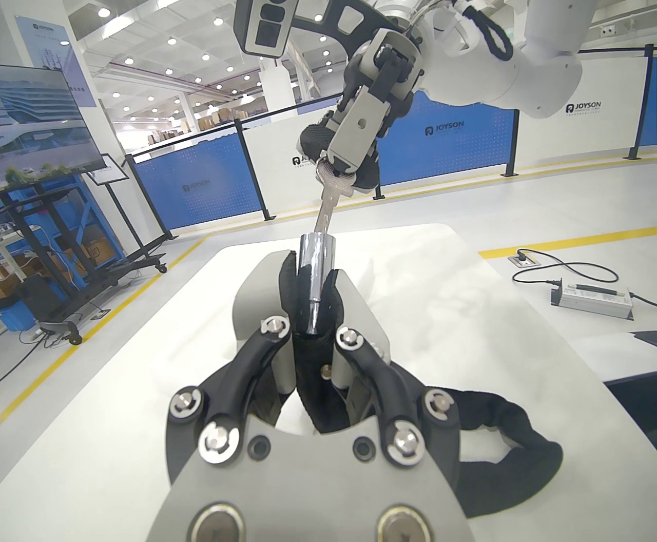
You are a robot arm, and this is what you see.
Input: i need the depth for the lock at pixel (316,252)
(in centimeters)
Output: 12.3 cm
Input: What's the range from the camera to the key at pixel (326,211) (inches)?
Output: 5.7 in
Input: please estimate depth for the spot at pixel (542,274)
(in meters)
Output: 1.241 m
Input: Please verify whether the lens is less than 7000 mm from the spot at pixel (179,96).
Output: yes
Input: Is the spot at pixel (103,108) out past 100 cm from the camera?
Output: yes
